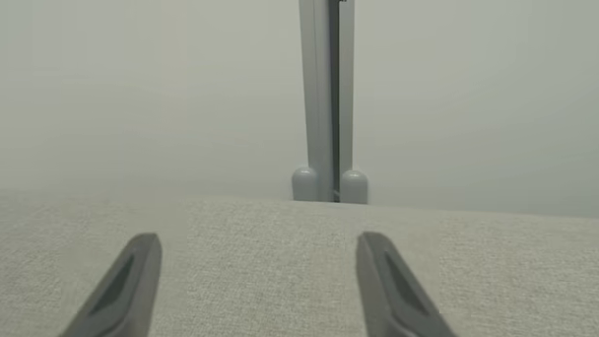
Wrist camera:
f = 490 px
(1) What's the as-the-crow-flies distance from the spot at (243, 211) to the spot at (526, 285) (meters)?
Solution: In the real scene, the spot at (243, 211) and the spot at (526, 285) are separated by 0.209 m, point to point.
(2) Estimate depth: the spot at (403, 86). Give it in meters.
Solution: The z-distance from the camera to the spot at (403, 86) is 0.648 m.
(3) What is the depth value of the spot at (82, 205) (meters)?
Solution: The estimated depth of the spot at (82, 205) from the camera is 0.418 m.
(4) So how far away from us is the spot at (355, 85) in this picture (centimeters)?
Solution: The spot at (355, 85) is at a depth of 66.1 cm.
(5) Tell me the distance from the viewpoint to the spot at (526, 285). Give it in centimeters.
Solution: The spot at (526, 285) is at a depth of 29.1 cm.
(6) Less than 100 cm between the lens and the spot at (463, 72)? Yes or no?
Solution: Yes.
